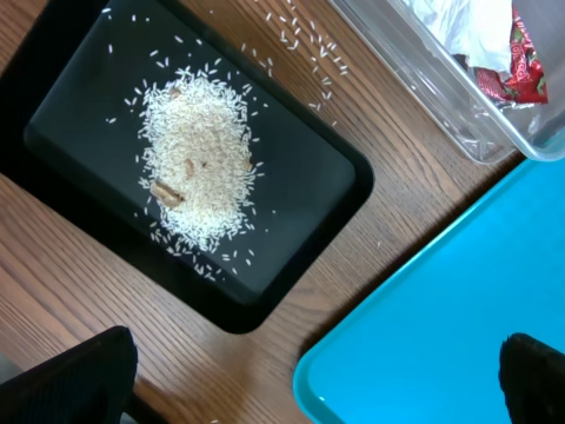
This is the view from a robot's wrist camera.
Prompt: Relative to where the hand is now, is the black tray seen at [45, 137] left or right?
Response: left

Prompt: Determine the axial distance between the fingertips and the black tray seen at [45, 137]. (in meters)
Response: around 0.248m

